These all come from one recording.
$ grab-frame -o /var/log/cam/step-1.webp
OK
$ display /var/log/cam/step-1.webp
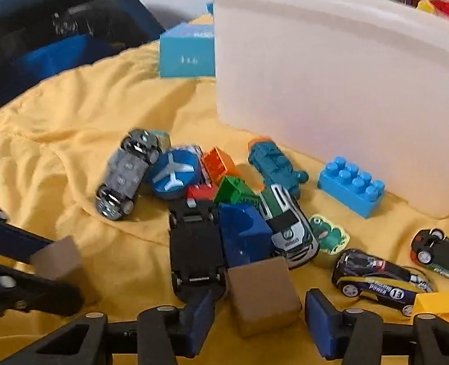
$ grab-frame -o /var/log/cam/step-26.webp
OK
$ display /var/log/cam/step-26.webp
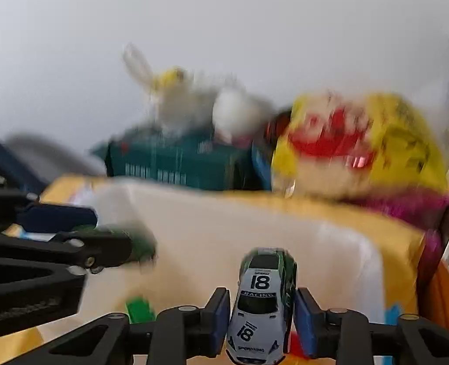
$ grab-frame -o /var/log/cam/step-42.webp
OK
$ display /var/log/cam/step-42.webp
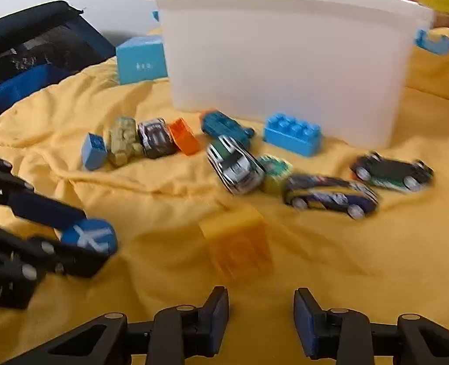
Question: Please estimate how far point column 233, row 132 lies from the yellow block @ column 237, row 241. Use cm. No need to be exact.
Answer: 14 cm

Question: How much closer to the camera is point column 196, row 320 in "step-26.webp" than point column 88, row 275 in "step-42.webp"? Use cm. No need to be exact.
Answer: 6 cm

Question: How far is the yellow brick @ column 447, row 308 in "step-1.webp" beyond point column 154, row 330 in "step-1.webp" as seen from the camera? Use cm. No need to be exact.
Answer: 4 cm

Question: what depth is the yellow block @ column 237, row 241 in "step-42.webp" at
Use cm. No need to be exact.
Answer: 16 cm

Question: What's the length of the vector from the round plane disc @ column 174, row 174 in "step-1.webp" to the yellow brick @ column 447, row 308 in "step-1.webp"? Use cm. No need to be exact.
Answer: 18 cm

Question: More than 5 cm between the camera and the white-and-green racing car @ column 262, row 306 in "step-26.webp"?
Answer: yes

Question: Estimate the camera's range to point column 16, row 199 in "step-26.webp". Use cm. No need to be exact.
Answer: 15 cm

